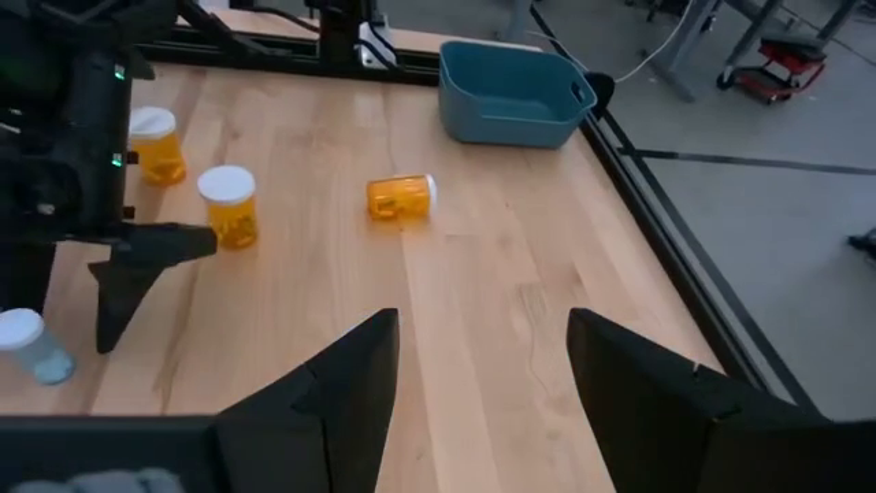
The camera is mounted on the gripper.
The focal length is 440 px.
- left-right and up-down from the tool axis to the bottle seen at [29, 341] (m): left 0.265, then down 0.094
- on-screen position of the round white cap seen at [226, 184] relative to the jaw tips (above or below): above
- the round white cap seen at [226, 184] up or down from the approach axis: down
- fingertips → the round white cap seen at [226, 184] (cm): 33.5
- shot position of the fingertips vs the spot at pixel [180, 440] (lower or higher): higher
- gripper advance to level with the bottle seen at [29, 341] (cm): 13.7
